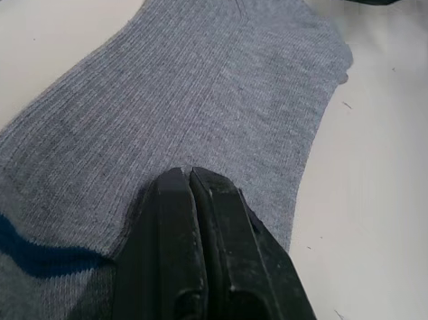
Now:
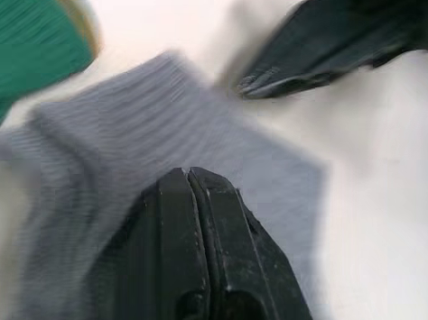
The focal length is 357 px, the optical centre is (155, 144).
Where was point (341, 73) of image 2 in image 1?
moved
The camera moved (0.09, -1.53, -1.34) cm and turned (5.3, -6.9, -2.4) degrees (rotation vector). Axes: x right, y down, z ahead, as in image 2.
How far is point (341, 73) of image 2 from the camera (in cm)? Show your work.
Match in image 1: it moved, so can't triangulate
Estimated depth ≈ 14.0 cm
